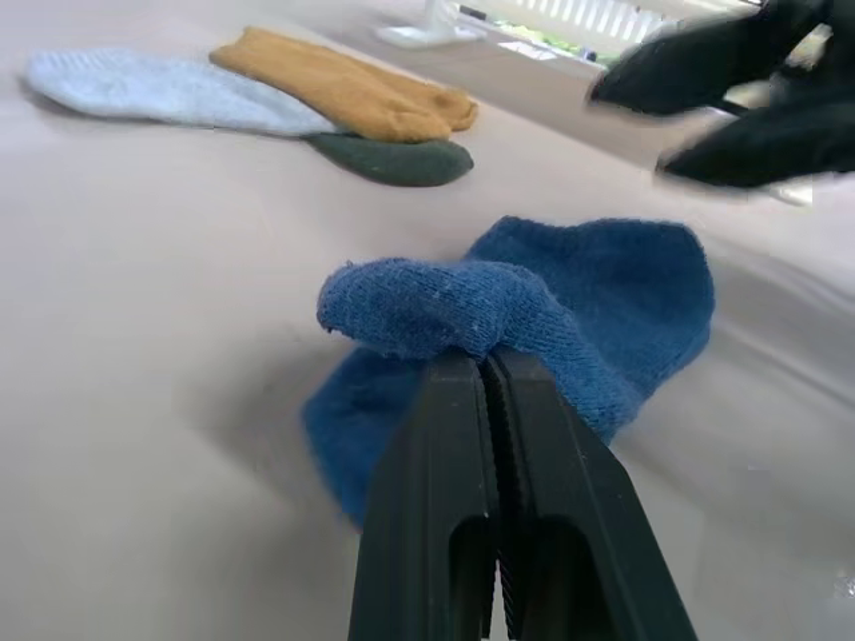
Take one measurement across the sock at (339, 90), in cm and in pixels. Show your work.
Physical size ≈ 16.3 cm
Edges: (216, 50), (458, 129)
Size in the image = √((458 − 216)² + (129 − 50)²) = 255 px
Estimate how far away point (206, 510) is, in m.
0.116
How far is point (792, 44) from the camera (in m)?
0.176
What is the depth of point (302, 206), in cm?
23.0
